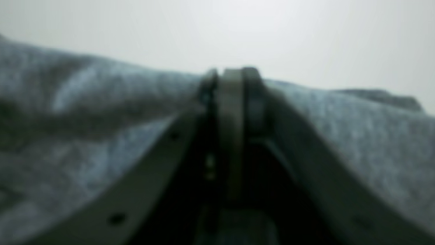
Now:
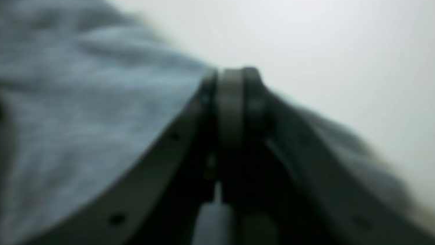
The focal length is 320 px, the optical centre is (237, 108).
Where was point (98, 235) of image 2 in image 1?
on the gripper
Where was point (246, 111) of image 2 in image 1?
on the gripper
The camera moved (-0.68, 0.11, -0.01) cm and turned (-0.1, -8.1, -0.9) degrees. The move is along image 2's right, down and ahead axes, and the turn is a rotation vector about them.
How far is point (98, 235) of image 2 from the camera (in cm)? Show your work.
Same point in image 1: it moves with the camera, so can't triangulate
Estimated depth ≈ 5.3 cm
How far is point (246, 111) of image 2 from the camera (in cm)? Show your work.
Same point in image 1: it moves with the camera, so can't triangulate
Estimated depth ≈ 9.5 cm
